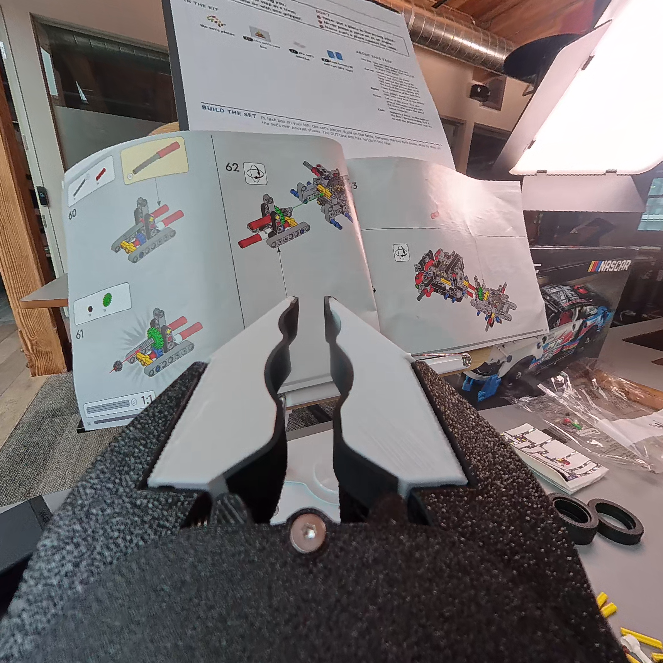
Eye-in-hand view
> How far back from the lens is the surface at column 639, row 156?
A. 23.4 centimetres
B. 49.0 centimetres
B
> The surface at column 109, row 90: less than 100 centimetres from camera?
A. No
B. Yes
A
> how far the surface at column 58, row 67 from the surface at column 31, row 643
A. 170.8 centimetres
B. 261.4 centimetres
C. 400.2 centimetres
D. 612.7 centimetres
C
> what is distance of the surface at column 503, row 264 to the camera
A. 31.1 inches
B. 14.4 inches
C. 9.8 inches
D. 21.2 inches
B
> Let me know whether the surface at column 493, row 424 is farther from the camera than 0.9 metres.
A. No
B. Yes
A
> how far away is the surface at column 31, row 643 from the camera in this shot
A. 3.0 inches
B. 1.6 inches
B
